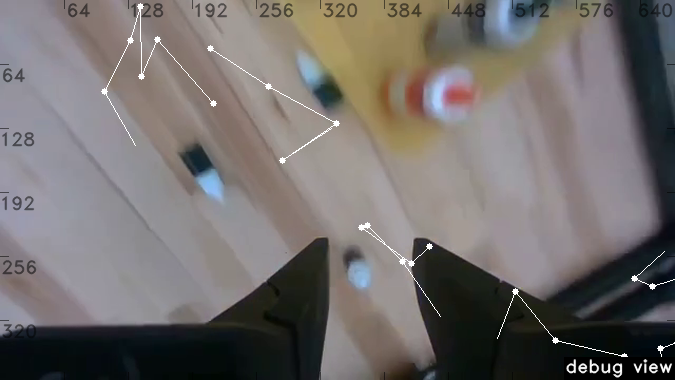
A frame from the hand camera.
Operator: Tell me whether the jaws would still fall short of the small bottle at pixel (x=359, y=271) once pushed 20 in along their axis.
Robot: no
